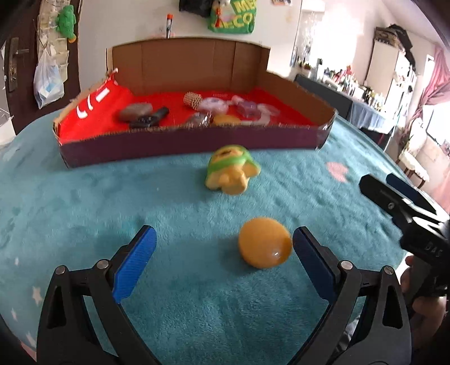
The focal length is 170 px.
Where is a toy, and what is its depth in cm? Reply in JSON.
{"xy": [232, 170], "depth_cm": 13.5}
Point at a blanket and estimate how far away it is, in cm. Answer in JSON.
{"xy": [84, 202], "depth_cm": 12.2}
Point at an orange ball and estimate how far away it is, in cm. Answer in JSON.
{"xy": [264, 243], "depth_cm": 9.9}
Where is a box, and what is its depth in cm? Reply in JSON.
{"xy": [194, 140], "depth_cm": 17.2}
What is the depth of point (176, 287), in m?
0.090
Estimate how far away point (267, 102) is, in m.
0.342
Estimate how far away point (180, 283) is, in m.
0.092
